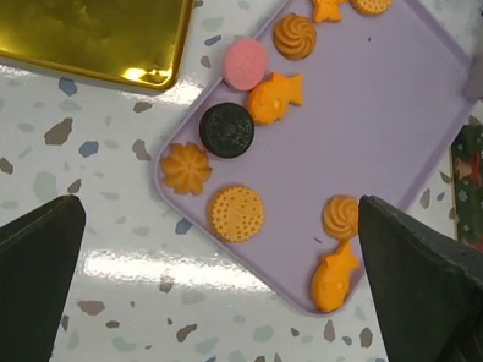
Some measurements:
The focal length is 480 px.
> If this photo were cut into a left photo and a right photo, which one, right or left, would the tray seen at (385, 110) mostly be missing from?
left
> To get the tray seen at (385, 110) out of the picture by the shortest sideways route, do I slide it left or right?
right
